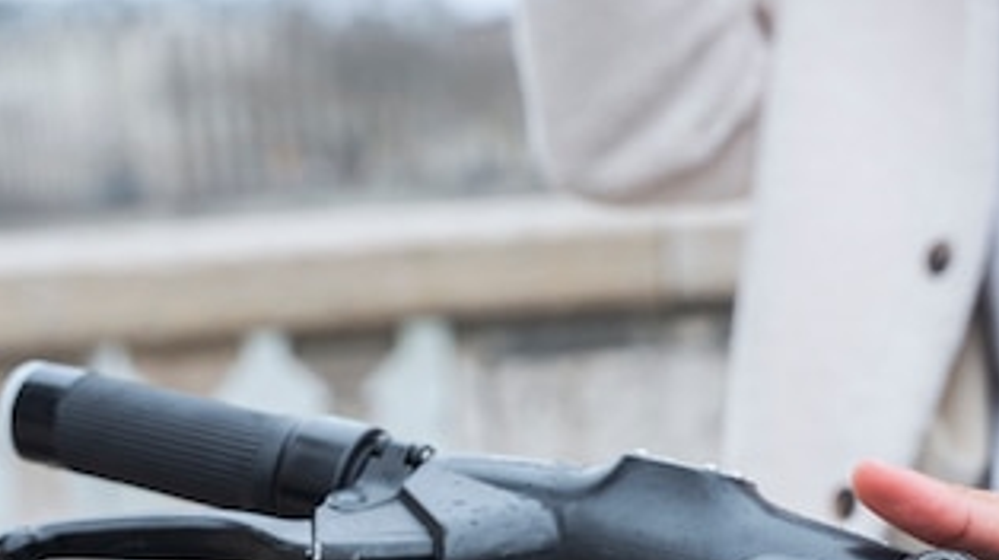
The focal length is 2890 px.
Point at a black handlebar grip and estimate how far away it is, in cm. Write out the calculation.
Location: (182, 440)
Opposite edges: (4, 408), (354, 472)
Size in pixels = √((354 − 4)² + (472 − 408)²) = 356 px
Actual size ≈ 13.7 cm
Distance from the camera = focal length × actual size ÷ size in pixels = 2890 × 13.7 ÷ 356 = 111.2 cm
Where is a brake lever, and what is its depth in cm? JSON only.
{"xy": [246, 545], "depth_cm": 102.4}
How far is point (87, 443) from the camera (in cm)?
112.2
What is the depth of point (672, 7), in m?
1.522
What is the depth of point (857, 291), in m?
1.445
